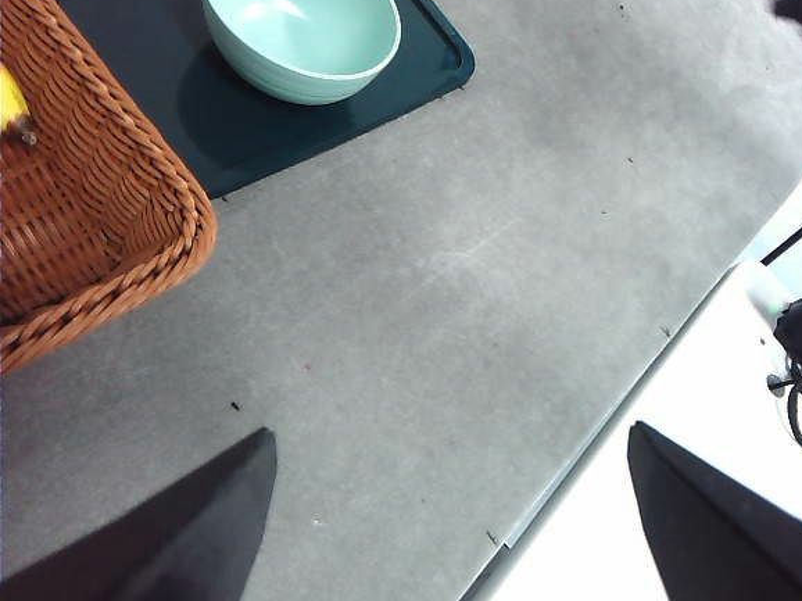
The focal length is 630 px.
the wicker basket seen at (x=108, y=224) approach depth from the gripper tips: 204 mm.
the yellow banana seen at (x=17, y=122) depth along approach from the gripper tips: 192 mm.
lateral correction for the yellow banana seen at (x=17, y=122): Left.
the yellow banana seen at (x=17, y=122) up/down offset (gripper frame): 42 mm up.
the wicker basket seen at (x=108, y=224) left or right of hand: Left.
